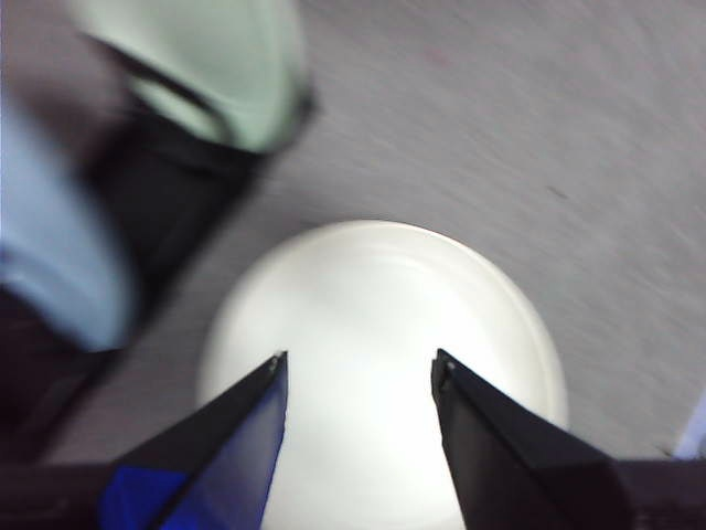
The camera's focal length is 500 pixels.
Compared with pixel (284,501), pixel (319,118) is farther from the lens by 9.5 cm.
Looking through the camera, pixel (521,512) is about 7.9 cm away.
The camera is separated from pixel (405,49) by 40.1 cm.
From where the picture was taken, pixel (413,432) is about 30.2 cm away.
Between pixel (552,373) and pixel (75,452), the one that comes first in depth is pixel (552,373).
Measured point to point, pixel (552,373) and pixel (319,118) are 25.0 cm apart.
